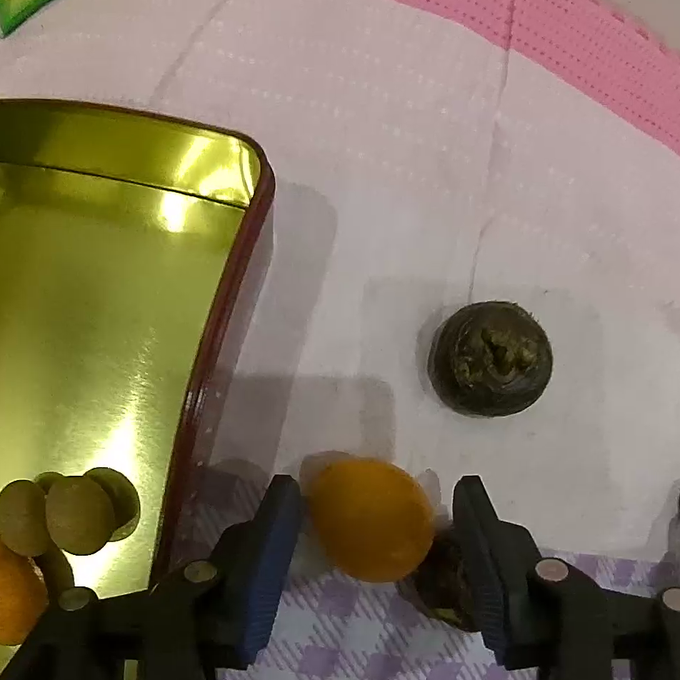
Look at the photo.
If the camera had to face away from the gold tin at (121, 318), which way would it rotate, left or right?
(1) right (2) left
1
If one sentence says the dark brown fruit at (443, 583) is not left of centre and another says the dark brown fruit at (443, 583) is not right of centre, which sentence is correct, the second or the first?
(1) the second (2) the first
2
